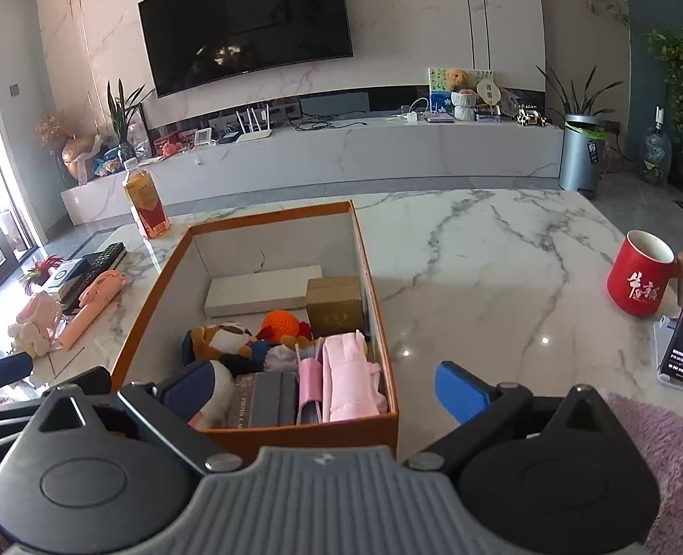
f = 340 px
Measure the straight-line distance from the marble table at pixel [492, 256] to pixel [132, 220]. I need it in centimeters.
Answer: 220.6 centimeters
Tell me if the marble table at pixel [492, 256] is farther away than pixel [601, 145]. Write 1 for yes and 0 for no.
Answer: 0
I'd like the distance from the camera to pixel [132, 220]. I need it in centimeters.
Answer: 196.4 centimeters
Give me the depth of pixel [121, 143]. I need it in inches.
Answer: 73.6 inches
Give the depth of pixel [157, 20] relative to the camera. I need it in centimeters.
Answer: 141.8 centimeters
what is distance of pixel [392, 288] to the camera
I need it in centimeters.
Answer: 46.2 centimeters
